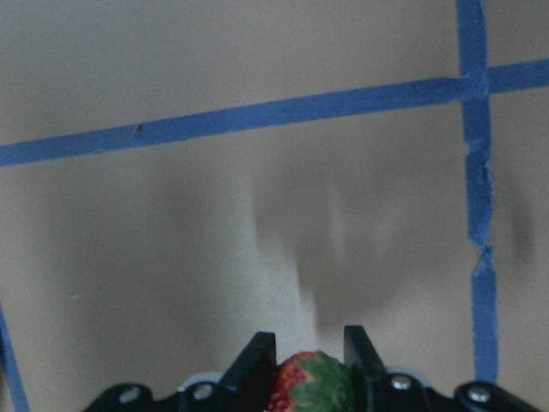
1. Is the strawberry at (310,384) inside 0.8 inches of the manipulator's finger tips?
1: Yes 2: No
2
